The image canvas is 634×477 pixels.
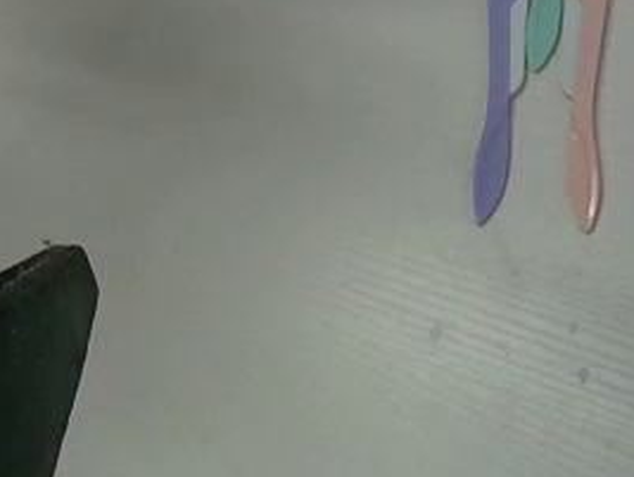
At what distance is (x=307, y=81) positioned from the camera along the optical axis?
0.382m

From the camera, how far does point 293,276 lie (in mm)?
358

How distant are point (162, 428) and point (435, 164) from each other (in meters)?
0.141

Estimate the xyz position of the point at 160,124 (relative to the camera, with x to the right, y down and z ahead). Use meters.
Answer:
(-0.067, -0.049, 0.401)

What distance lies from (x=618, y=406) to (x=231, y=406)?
0.137 m

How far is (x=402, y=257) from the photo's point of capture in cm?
34.6

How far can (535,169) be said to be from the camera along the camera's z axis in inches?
13.29

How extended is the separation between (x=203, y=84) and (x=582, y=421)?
206 mm

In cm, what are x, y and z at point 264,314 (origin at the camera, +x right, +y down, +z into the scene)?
(-1.9, 2.8, 35.8)

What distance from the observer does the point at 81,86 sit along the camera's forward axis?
42.3 centimetres

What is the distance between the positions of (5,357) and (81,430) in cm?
26.2

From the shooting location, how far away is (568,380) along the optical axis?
31.3cm

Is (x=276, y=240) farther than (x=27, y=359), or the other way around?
(x=276, y=240)

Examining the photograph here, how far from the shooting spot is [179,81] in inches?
15.92

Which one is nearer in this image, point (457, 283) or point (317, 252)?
point (457, 283)

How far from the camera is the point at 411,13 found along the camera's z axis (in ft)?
1.229

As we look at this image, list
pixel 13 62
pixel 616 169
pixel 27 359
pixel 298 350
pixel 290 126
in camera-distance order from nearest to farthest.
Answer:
pixel 27 359 < pixel 616 169 < pixel 298 350 < pixel 290 126 < pixel 13 62

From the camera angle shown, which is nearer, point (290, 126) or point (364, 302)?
point (364, 302)

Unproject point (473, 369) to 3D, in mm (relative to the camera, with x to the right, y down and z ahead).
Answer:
(54, 44, 325)

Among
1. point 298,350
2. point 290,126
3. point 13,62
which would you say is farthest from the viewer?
point 13,62

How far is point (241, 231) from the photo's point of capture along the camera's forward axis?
1.220ft

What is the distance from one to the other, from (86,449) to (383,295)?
12.7 centimetres

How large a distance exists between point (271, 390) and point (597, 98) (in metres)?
0.160
